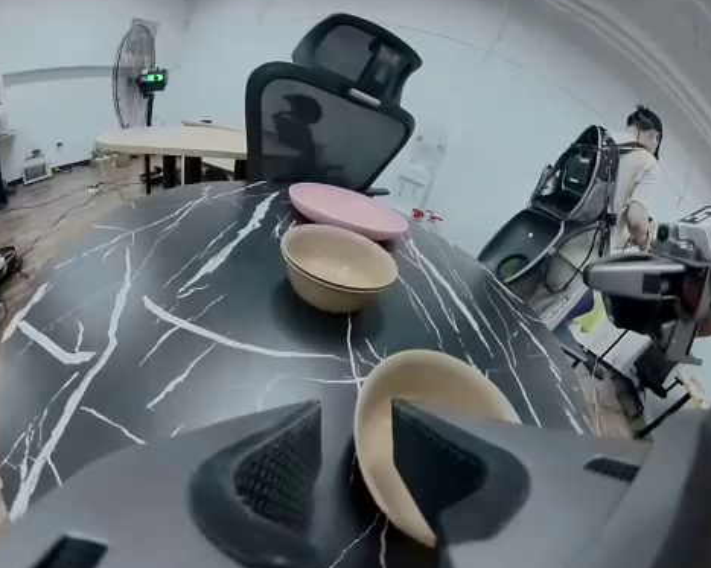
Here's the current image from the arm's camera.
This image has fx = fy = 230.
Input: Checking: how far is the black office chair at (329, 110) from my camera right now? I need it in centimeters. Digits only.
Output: 50.0
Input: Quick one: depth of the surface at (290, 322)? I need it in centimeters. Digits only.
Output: 19.8
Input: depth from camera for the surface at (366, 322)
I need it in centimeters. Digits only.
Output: 23.2
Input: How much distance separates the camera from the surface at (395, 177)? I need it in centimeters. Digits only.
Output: 196.1
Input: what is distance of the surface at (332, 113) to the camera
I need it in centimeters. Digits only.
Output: 51.0
